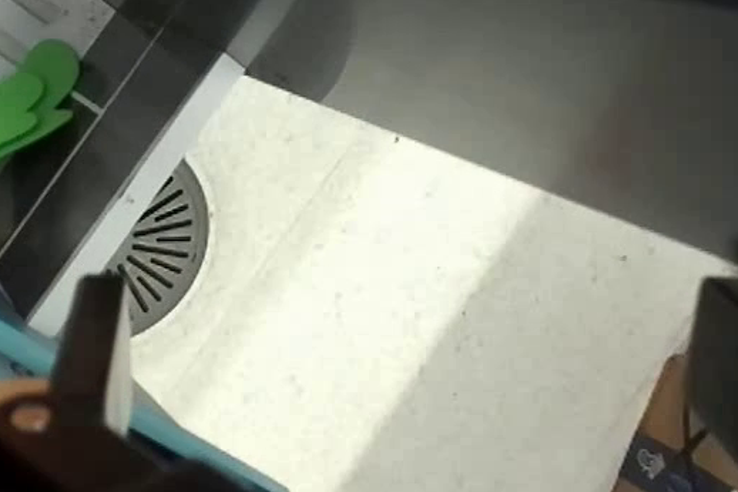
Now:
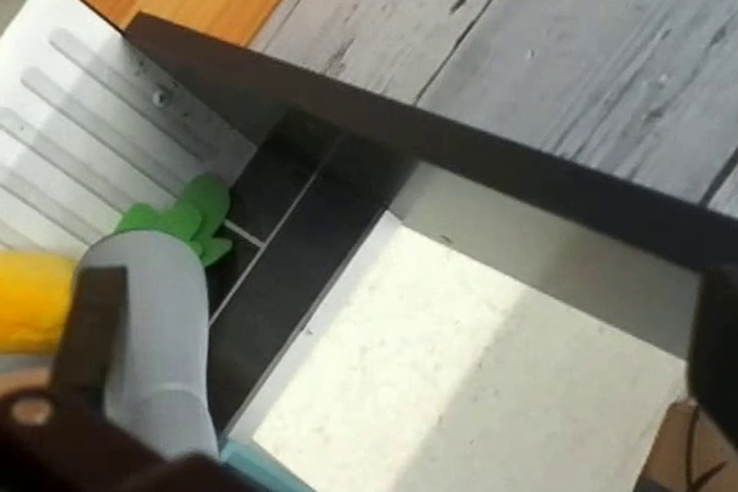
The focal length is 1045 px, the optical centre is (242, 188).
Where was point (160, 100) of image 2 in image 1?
out of view
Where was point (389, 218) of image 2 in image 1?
[227, 63]
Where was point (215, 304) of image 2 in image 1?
[47, 183]
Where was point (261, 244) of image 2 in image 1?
[100, 110]
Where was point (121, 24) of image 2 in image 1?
out of view
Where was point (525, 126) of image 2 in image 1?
out of view
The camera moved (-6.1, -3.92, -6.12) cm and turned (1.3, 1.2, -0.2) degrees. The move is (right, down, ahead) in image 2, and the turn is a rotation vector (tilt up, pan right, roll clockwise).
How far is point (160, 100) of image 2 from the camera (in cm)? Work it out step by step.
Match in image 1: out of view, so can't triangulate
Depth ≈ 41.8 cm
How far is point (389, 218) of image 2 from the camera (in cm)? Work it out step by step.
Match in image 1: (227, 63)
Lens distortion: small
Without the rotation = (227, 63) rotated by (-1.3, -1.2, 0.2) degrees = (206, 87)
Disparity in x = 206 − 389 = -183 px
Pixels from centre = 206 − 242 = -36 px
Depth = (focal length × move right − pixels from centre × move ahead) / disparity = (1045 × (-6.1) − (-36) × (-6.12)) / (-183) = (-6374.5 − 220.32) / (-183) = -6594.82 / (-183) = 36.0 cm
